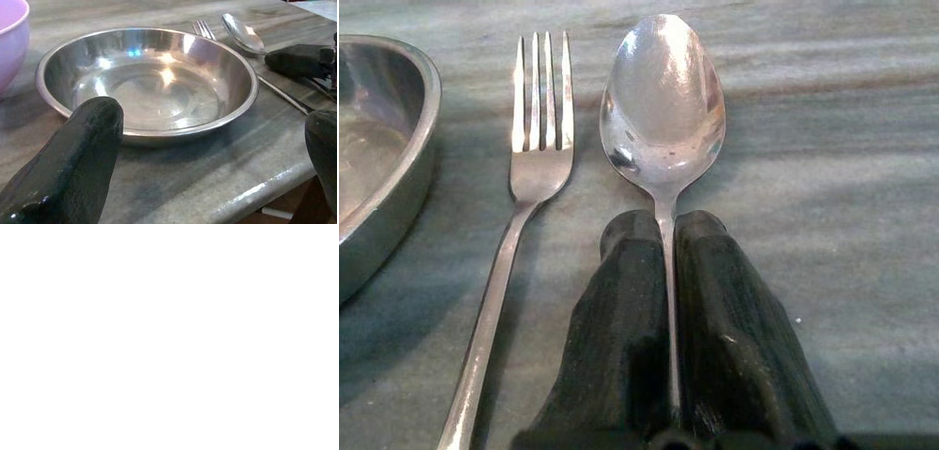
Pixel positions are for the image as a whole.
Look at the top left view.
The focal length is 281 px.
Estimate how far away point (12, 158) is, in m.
0.17
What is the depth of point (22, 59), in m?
0.19
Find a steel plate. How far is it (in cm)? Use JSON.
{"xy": [151, 81], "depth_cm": 25.2}
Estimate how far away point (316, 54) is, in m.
0.26
